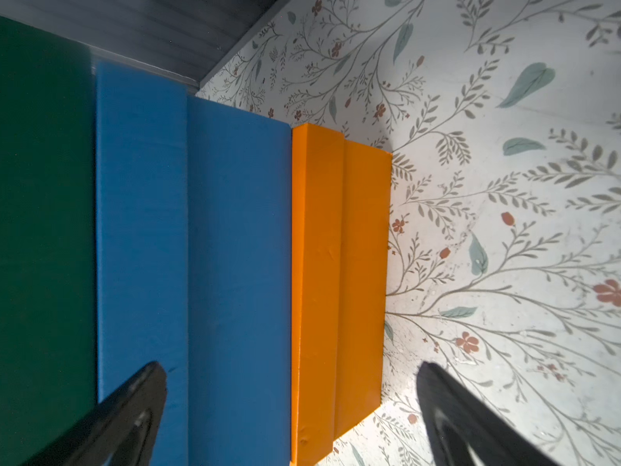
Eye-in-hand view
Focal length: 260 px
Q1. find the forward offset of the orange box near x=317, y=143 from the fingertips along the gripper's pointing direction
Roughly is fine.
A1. About 0.14 metres.

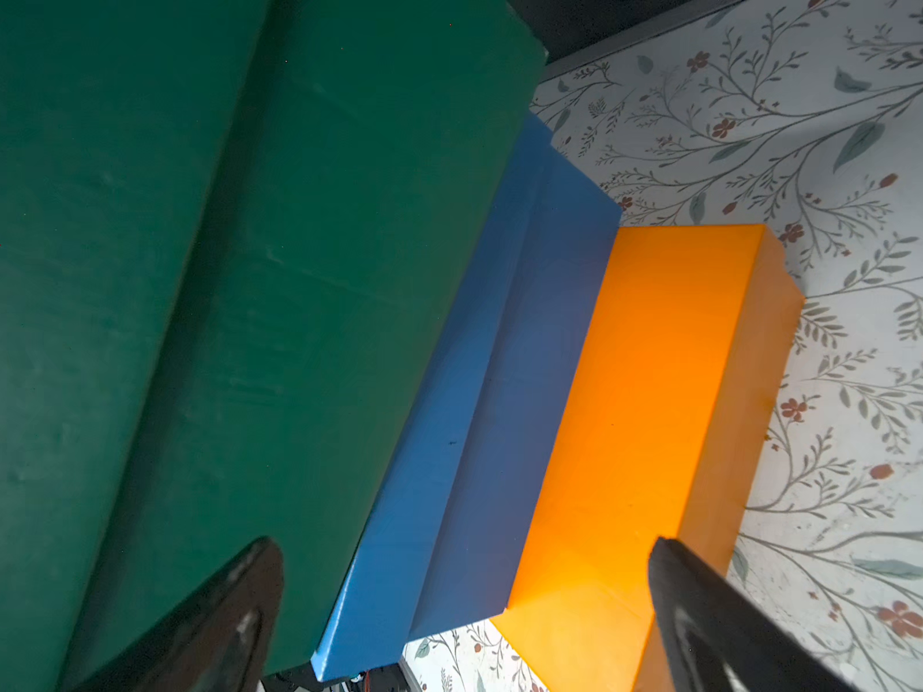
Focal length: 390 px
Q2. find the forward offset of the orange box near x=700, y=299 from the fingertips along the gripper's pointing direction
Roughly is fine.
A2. About 0.12 metres.

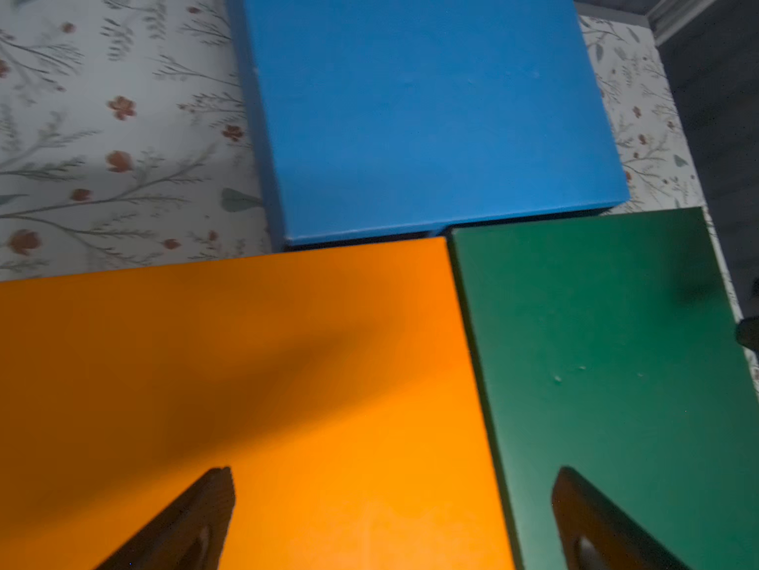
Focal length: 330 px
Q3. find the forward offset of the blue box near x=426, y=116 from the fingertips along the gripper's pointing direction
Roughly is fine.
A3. About 0.15 metres.

